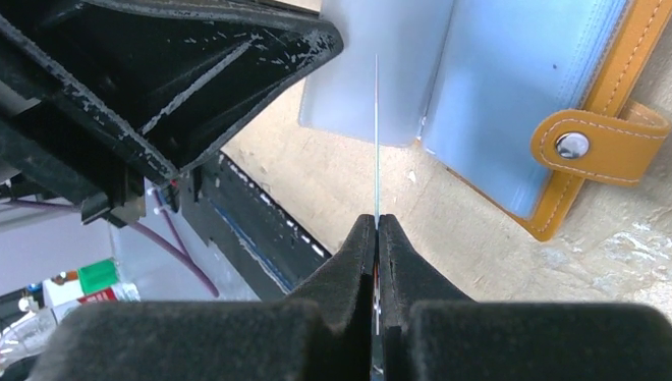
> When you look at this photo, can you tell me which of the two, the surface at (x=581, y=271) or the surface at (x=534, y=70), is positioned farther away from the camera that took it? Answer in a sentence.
The surface at (x=581, y=271) lies farther out.
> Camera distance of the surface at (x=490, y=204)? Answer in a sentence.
The camera is 19.7 centimeters from the surface at (x=490, y=204).
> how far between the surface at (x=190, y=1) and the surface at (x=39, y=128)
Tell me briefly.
Roughly 5.7 centimeters.
